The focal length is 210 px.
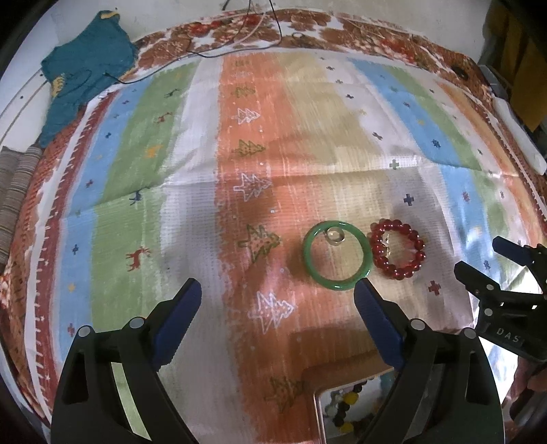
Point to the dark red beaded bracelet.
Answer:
(397, 249)

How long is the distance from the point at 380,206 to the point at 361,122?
152mm

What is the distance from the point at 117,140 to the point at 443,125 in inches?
25.55

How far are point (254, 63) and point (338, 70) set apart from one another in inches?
7.23

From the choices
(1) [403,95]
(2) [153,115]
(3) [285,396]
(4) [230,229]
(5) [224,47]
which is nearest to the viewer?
(3) [285,396]

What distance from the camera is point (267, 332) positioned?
6.69 inches

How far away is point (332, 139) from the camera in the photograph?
265 millimetres

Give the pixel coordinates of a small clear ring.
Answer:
[334, 236]

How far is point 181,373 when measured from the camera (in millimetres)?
145

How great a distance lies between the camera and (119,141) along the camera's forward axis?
26.7cm

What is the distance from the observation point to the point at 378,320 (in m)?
0.08

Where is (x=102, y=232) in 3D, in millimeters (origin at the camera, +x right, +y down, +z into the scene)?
(-226, 9, 202)

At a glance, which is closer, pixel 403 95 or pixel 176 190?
pixel 176 190

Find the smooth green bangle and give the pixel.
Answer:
[337,255]

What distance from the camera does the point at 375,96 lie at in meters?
0.32

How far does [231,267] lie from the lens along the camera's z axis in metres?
0.19

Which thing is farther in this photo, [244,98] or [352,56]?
[352,56]

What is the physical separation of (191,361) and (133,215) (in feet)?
0.58

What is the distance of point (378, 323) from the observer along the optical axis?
0.262ft

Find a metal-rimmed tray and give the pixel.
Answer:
[319,410]

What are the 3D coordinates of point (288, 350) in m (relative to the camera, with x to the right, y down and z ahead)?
(0.010, 0.113, 0.166)
